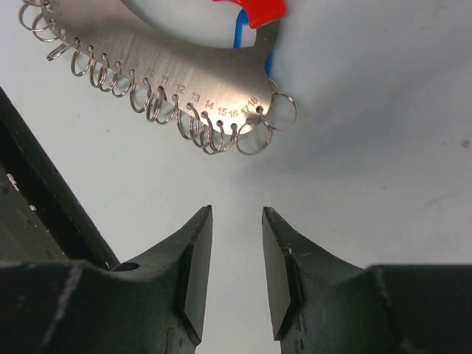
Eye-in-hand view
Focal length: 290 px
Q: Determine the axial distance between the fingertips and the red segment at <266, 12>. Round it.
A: around 3 inches
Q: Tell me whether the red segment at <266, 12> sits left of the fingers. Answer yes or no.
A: no
